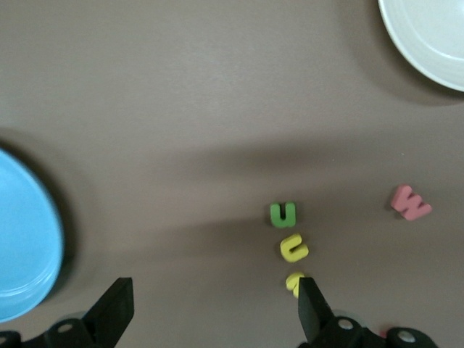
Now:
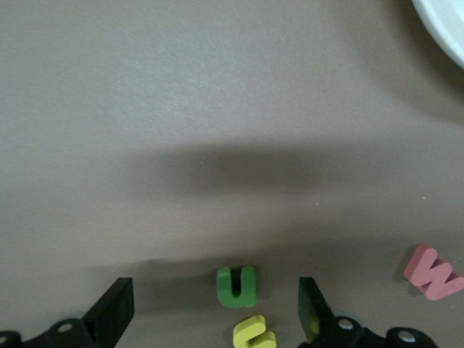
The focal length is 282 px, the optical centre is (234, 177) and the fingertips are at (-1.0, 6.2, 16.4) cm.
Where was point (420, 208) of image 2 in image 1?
[400, 161]
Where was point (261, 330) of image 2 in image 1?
[298, 242]
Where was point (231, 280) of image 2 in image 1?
[279, 209]
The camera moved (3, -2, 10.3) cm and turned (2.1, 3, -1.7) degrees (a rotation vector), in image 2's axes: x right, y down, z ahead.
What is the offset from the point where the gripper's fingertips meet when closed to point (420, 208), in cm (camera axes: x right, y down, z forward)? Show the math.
Same point in image 1: (400, 161)
Lens distortion: small
With the camera's turn undone = (400, 161) rotated by (-2.1, -3, 1.7) degrees = (381, 176)
Parallax in x = 381 - 420 = -39 px
Pixels from centre = 381 - 234 = 147 px
Depth = (focal length * move right - pixels from centre * move ahead) / parallax = (282 * 3 - 147 * 10.3) / (-39) = (846 - 1514.1) / (-39) = -668.1 / (-39) = 17.1 cm
Right of the camera ~ 11.5 cm
Down from the camera ~ 1.9 cm
From the fingertips = (right, down, depth) - fingertips = (11.5, 1.9, 17.1) - (-1.0, 6.2, 16.4) = (12.5, -4.3, 0.7) cm
Would the fingertips close on that exact spot? no
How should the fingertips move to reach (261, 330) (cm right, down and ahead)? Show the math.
Same point in image 1: (298, 242)
Lens distortion: small
With the camera's turn undone = (298, 242) rotated by (-2.1, -3, 1.7) degrees = (281, 254)
Parallax in y = 254 - 330 = -76 px
Pixels from centre = 254 - 177 = 77 px
Depth = (focal length * move down - pixels from centre * move ahead) / parallax = (282 * (-2) - 77 * 10.3) / (-76) = (-564 - 793.1) / (-76) = -1357.1 / (-76) = 17.9 cm
Right of the camera = (x - centre x) * depth / focal length = (261 - 234) * 17.9 / 282 = 1.7 cm
Down from the camera = (y - centre y) * depth / focal length = (330 - 177) * 17.9 / 282 = 9.7 cm
From the fingertips = (right, down, depth) - fingertips = (1.7, 9.7, 17.9) - (-1.0, 6.2, 16.4) = (2.7, 3.5, 1.5) cm
Would the fingertips close on that exact spot? no
